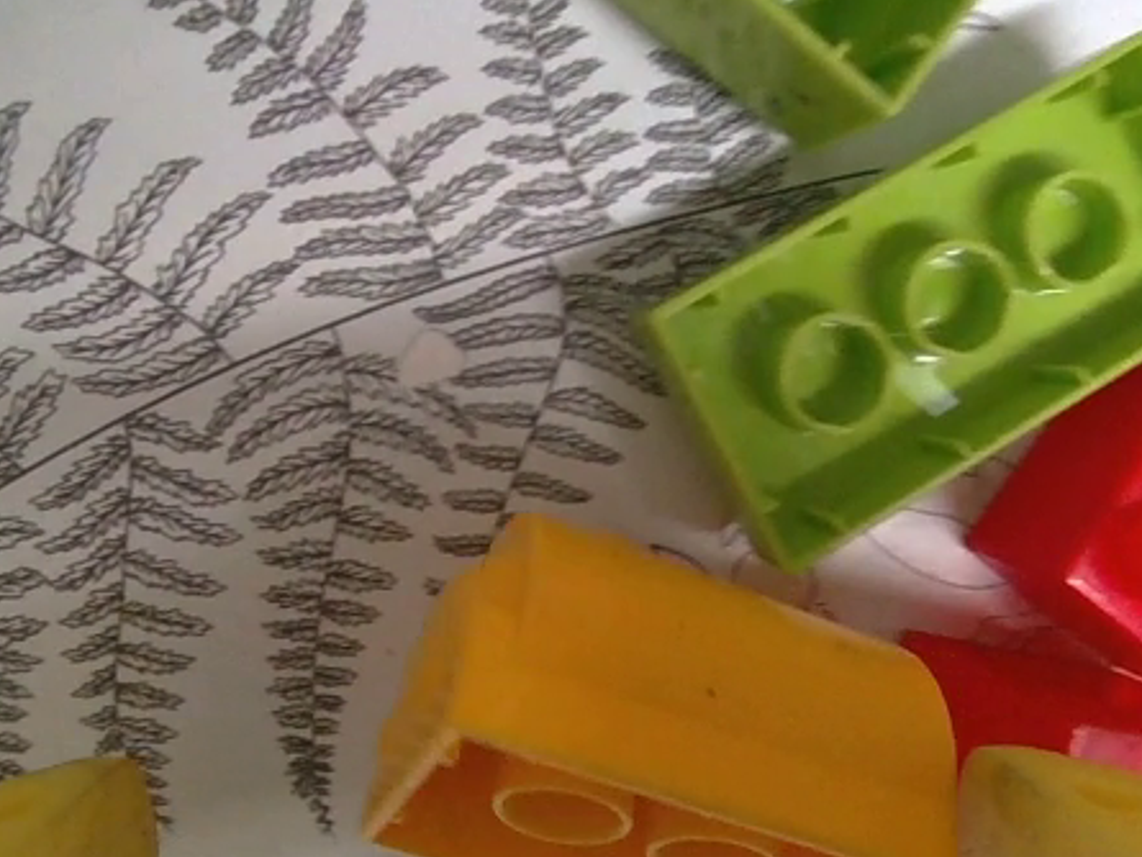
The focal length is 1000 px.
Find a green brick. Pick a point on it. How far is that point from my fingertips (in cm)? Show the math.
Where the fingertips would meet: pixel (554, 798), depth ≈ 9.4 cm
Green brick: pixel (912, 329), depth ≈ 10.6 cm
Forward = object depth - fingertip depth = 10.6 - 9.4 = 1.2 cm
Right of the fingertips ≈ 3.8 cm
Down from the fingertips ≈ -4.5 cm
Total distance = sqrt(forward^2 + right^2 + down^2) = sqrt(1.2^2 + 3.8^2 + (-4.5)^2) = 6.0 cm
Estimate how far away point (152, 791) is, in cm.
11.1
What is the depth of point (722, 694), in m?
0.08
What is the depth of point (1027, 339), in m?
0.11
